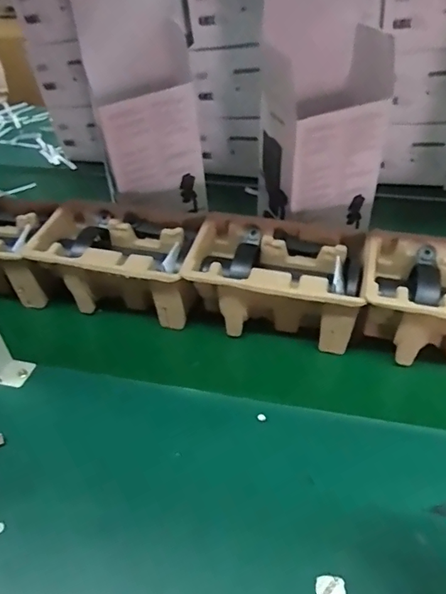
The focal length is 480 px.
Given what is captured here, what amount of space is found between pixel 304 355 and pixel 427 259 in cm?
23.1

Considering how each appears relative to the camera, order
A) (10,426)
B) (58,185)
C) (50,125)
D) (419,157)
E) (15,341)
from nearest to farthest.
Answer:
(10,426) → (15,341) → (419,157) → (58,185) → (50,125)

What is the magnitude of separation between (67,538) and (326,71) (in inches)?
30.10

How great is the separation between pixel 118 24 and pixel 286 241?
0.428 metres

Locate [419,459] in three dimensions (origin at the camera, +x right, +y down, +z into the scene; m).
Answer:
(0.199, 0.164, 0.476)

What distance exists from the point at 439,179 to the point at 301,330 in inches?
17.49

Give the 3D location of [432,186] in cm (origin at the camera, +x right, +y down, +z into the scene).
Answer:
(38.2, -20.1, 88.1)

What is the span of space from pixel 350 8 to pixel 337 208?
29.2 centimetres

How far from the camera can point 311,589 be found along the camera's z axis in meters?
0.408

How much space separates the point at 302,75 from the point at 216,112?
174mm

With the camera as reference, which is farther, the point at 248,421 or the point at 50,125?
the point at 50,125

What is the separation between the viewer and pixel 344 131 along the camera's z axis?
2.144 feet

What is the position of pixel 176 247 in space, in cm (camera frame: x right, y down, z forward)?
(-6.4, -6.8, 66.0)

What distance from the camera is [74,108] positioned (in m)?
0.960

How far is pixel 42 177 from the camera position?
1.042m

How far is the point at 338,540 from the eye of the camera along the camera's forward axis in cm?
43.5

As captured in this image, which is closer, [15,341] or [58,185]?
[15,341]

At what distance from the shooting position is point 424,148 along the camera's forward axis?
0.850 meters

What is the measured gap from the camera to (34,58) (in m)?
0.915

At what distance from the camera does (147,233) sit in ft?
2.313

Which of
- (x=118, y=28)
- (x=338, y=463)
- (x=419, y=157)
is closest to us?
(x=338, y=463)

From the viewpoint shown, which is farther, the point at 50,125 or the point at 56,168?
the point at 50,125

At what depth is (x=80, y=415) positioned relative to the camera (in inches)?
22.03
